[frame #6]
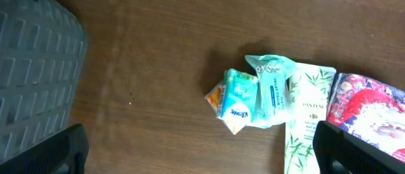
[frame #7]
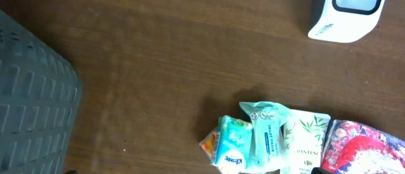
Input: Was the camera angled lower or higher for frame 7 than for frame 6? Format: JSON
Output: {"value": "higher"}
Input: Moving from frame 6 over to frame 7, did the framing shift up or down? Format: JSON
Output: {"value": "up"}
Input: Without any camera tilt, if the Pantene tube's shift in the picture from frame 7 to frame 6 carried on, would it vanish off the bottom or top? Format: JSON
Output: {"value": "top"}
